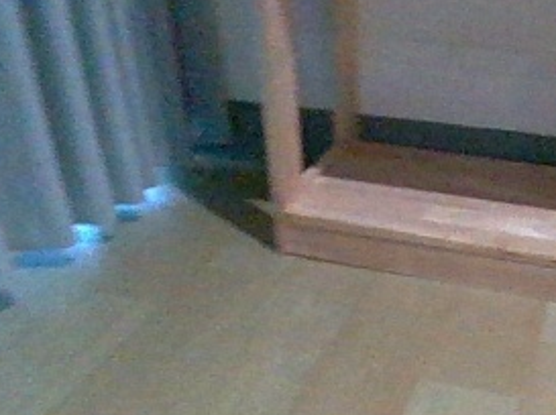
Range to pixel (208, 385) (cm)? About 94.3 cm from the camera.
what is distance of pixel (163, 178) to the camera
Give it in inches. I'd estimate 54.9 in.
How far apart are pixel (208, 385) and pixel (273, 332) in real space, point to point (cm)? roughly 12.1 cm
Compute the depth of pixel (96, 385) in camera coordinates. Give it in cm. 95.5 cm or so.
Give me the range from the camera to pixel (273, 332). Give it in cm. I'd say 102.7 cm.
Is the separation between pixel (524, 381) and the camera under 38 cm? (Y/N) N
